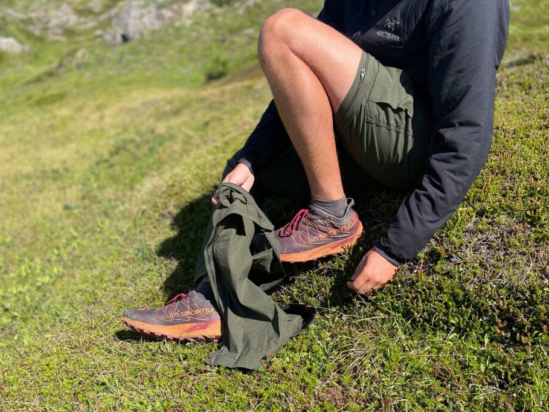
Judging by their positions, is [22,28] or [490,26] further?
[22,28]

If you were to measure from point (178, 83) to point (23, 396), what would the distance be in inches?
804

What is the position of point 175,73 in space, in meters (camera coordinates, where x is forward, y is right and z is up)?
(23.11, -5.39, 7.21)

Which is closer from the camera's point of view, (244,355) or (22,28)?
(244,355)

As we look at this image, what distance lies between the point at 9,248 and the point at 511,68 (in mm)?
9106

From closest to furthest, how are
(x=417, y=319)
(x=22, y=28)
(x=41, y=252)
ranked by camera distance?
(x=417, y=319) < (x=41, y=252) < (x=22, y=28)

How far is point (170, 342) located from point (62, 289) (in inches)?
107

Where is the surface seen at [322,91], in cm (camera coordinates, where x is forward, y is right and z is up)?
(292, 33, 79)

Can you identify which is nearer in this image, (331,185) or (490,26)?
(490,26)

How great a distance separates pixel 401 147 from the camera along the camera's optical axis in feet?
9.75

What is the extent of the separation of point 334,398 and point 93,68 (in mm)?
31001

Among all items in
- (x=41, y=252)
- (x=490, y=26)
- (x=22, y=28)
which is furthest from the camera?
(x=22, y=28)

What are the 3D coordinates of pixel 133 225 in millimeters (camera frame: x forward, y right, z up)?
(6425, -2124, -287)

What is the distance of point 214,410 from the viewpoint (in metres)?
2.91

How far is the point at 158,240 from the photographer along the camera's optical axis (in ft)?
18.1

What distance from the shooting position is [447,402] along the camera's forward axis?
2607mm

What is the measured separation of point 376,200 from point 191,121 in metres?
9.42

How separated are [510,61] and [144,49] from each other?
26244mm

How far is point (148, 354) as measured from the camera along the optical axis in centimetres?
349

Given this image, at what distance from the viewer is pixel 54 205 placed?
30.5 feet

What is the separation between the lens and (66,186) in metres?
10.4

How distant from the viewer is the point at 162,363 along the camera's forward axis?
336 centimetres

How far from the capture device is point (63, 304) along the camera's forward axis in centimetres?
498
